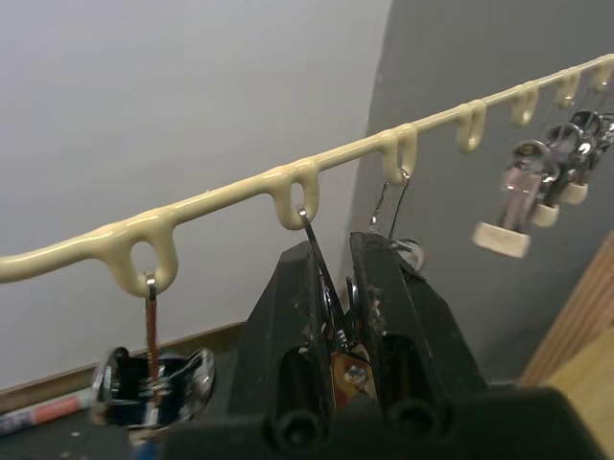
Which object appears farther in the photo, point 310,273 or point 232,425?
point 310,273

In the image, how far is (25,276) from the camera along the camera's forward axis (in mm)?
81

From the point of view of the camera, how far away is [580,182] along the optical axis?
16.6 centimetres

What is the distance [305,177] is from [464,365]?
6.3 cm

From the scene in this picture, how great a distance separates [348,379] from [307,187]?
0.172ft

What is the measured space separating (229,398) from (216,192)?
5.3 cm

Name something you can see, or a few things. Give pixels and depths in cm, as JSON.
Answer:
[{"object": "metal clip", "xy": [317, 253], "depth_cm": 10.3}]

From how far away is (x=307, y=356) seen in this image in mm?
67

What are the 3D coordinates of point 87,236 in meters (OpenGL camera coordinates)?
(-0.050, -0.002, -0.084)

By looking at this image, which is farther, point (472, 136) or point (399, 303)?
point (472, 136)

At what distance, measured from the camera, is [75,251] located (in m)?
0.082

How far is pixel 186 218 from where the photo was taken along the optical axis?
9.4 centimetres

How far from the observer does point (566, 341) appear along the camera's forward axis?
0.458 meters

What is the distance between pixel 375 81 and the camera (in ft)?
3.040

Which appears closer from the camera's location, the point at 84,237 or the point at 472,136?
the point at 84,237

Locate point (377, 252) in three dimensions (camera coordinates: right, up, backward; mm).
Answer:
(16, -6, -90)

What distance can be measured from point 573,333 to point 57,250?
1.764 ft

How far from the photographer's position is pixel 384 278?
79mm
